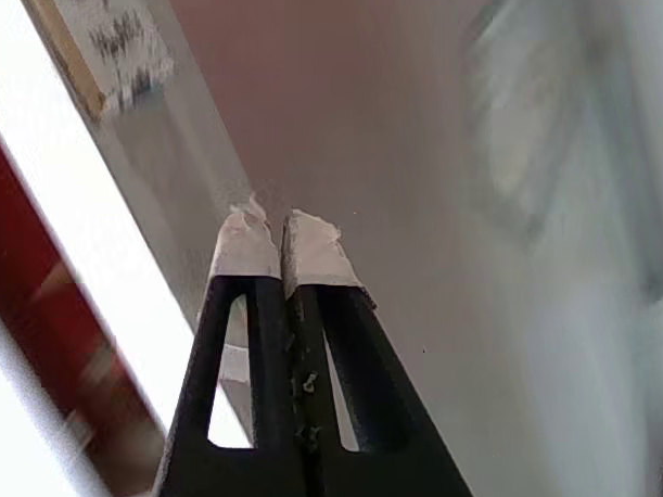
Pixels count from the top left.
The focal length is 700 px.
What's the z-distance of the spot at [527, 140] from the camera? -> Looks like 727 millimetres.
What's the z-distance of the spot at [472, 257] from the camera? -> Looks like 743 millimetres.
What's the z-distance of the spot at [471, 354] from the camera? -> Looks like 770 millimetres.
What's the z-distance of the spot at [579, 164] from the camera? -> Looks like 728 millimetres.
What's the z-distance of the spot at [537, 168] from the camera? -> Looks like 732 millimetres.
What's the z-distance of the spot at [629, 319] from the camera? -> Looks like 782 millimetres.
